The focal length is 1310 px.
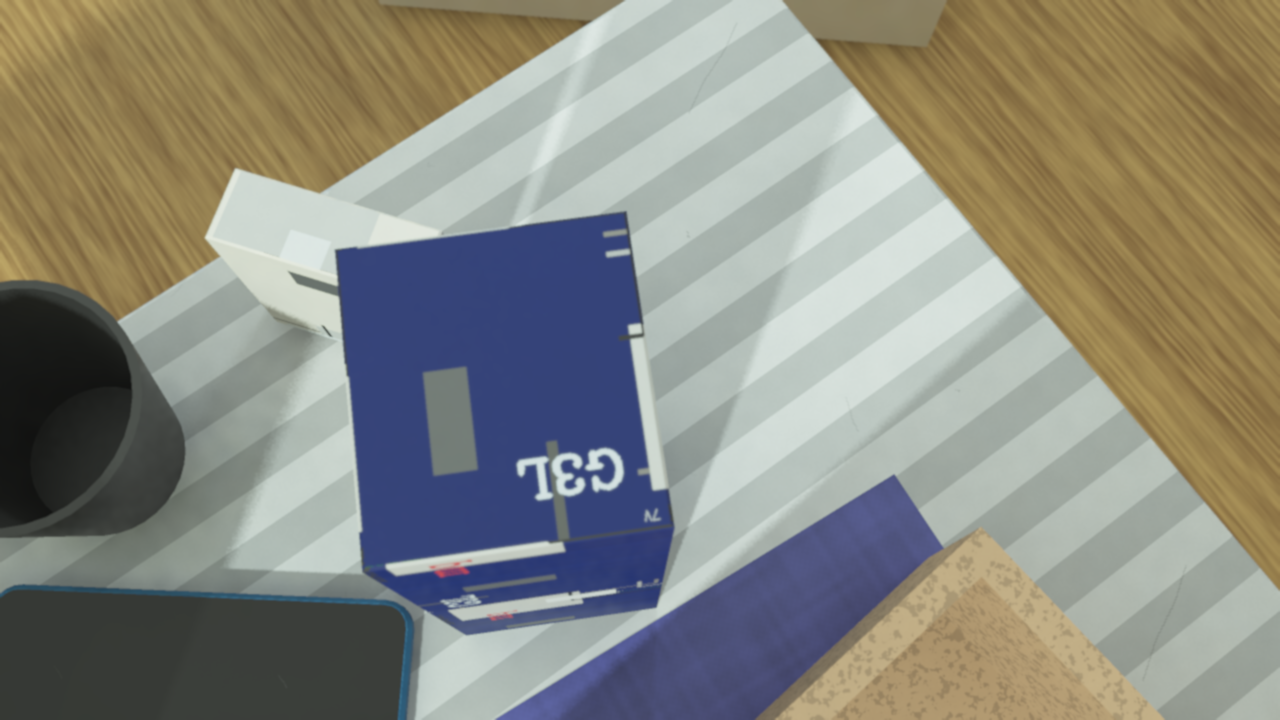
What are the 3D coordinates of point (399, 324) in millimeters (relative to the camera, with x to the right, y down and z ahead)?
(-55, -8, 301)

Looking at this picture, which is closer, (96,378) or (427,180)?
(96,378)

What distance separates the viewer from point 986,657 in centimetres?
46.3

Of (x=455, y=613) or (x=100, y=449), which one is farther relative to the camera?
(x=100, y=449)

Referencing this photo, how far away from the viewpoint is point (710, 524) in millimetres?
482

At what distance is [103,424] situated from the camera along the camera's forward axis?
48.7 cm

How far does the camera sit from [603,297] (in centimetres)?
30.3

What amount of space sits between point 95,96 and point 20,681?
3.661ft

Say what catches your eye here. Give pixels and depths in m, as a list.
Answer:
- box (505, 423): 0.294 m

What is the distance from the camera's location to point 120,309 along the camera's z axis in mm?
1361

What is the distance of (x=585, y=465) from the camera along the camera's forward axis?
29.2 centimetres

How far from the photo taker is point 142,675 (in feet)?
1.501

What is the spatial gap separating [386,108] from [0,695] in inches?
41.27

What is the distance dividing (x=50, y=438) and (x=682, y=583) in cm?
24.0

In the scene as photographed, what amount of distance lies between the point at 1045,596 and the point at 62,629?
1.098ft

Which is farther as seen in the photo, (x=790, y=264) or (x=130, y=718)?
(x=790, y=264)

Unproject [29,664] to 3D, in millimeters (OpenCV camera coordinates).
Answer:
(-214, 107, 458)

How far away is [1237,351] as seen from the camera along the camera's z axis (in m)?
1.358
